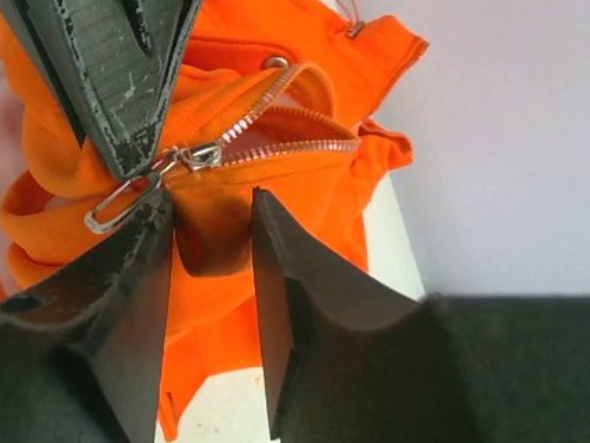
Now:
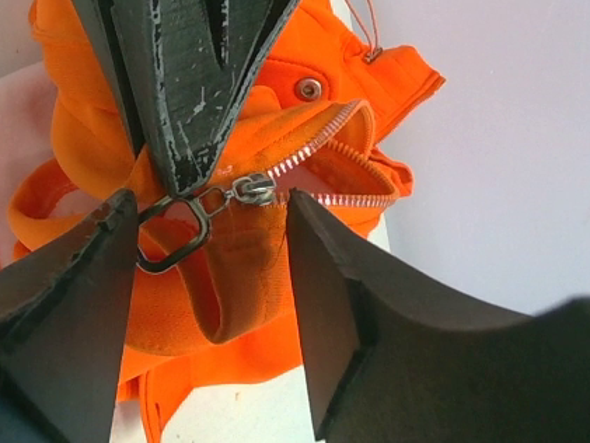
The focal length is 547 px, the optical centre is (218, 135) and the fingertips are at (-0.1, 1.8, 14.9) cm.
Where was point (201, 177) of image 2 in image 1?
[144, 158]
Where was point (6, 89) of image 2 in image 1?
out of view
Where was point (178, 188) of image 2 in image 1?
[122, 171]
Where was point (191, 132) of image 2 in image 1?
[126, 116]
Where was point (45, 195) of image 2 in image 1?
[32, 197]
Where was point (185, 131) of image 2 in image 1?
[119, 116]
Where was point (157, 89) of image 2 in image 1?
[82, 79]
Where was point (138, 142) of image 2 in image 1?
[80, 134]
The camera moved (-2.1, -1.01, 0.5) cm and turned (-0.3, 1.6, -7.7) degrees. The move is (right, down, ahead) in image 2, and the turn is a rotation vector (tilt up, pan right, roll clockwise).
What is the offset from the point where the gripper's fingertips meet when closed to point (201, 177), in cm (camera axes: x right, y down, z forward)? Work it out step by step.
Same point in image 1: (144, 158)
Lens distortion: small
Without the rotation = (144, 158) rotated by (0.3, -1.6, 7.7) degrees = (126, 144)
Parallax in x = 126 - 201 = -75 px
Pixels from centre = 126 - 218 = -92 px
Depth = (focal length * move right - pixels from centre * move ahead) / parallax = (547 * (-2.1) - (-92) * 0.5) / (-75) = (-1148.7 - (-46)) / (-75) = -1102.7 / (-75) = 14.7 cm
Right of the camera = (x - centre x) * depth / focal length = (201 - 218) * 14.7 / 547 = -0.5 cm
Down from the camera = (y - centre y) * depth / focal length = (177 - 135) * 14.7 / 547 = 1.1 cm
From the fingertips = (right, down, depth) - fingertips = (-0.5, 1.1, 14.7) - (-0.1, 1.8, 14.9) = (-0.4, -0.7, -0.2) cm
If I closed now, would that point be between the fingertips? yes
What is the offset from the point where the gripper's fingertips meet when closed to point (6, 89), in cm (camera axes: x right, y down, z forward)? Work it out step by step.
Same point in image 1: out of view, so can't triangulate
Estimated depth ≈ 26.3 cm
Right of the camera = (x - centre x) * depth / focal length = (6 - 218) * 26.3 / 547 = -10.2 cm
Down from the camera = (y - centre y) * depth / focal length = (89 - 135) * 26.3 / 547 = -2.2 cm
From the fingertips = (right, down, depth) - fingertips = (-10.2, -2.2, 26.3) - (-0.1, 1.8, 14.9) = (-10.1, -4.0, 11.4) cm
If I closed now, would that point be between the fingertips? no
